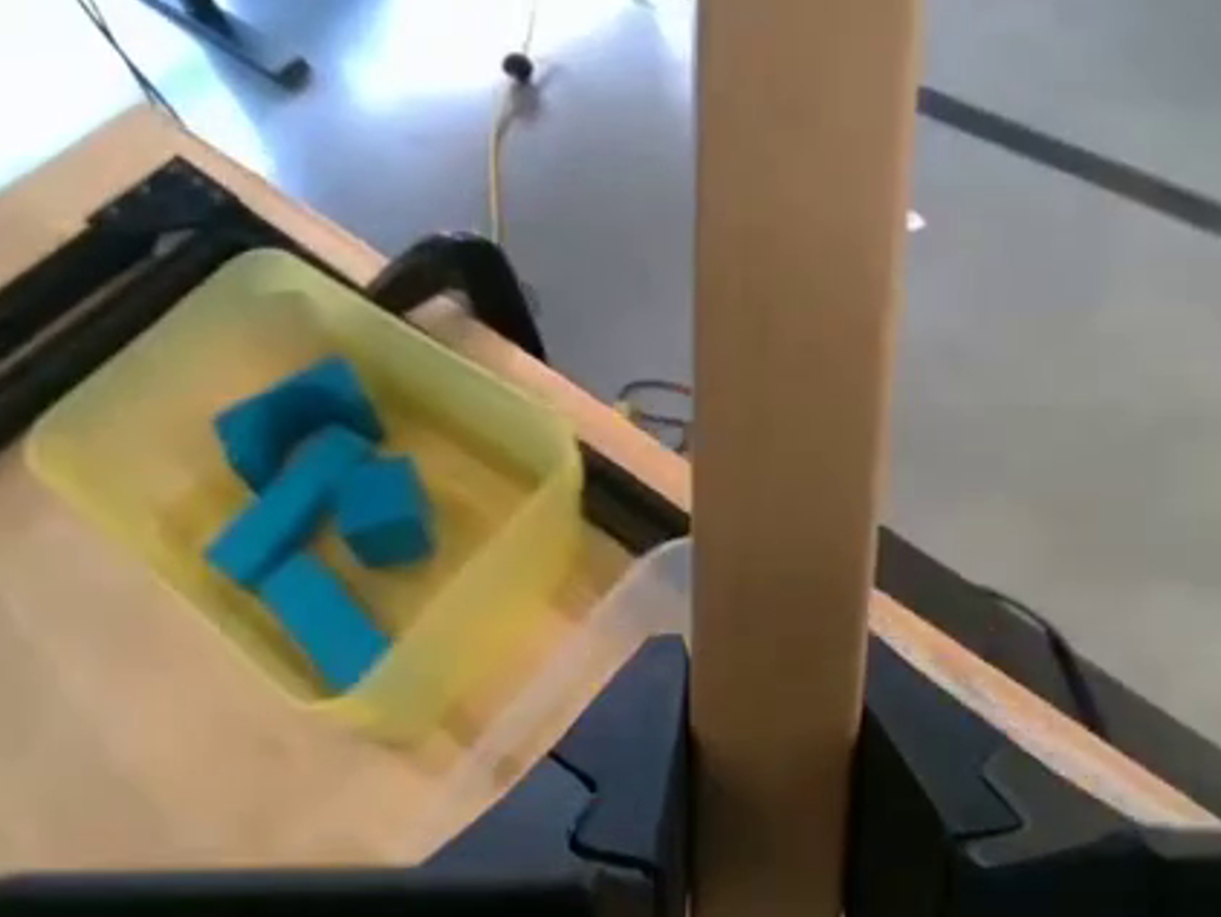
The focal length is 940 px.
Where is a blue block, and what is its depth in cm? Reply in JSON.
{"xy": [319, 611], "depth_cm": 34.8}
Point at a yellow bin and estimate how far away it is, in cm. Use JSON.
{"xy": [125, 452], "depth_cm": 39.2}
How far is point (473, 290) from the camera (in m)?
0.419
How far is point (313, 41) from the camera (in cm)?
225.0
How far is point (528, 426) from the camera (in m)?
0.352
